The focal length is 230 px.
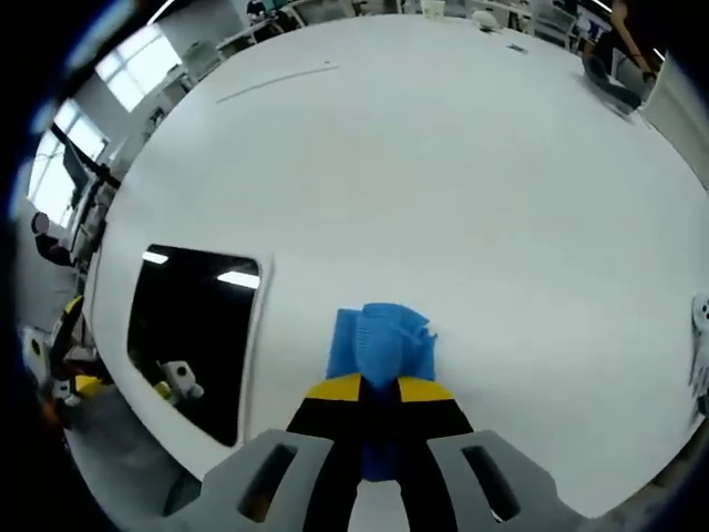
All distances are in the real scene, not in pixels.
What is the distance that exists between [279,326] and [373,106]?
0.238 m

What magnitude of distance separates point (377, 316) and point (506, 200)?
5.38 inches

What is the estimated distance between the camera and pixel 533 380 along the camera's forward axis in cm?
11.4

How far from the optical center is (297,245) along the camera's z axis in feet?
0.556

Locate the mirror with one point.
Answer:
(191, 333)

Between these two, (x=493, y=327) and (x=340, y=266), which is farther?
(x=340, y=266)

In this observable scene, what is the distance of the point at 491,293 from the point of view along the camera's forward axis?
0.137 meters

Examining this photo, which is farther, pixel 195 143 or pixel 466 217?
pixel 195 143

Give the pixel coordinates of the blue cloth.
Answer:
[382, 341]

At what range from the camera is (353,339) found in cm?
12.1

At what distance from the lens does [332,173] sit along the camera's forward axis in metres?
0.186

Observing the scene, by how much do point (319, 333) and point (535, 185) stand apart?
211mm

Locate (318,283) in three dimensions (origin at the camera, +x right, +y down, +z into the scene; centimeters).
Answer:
(-3.5, 0.9, 15.7)

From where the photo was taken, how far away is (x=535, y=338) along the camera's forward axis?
4.82 inches

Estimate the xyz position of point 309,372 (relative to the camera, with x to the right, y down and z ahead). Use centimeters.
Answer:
(-3.9, 6.7, 13.9)

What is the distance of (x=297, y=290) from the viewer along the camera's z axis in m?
0.158

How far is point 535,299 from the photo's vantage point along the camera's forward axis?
13.0 centimetres

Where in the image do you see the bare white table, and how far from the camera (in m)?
(465, 188), 0.163 m

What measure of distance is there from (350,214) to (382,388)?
122 mm

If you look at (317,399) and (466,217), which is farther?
(466,217)
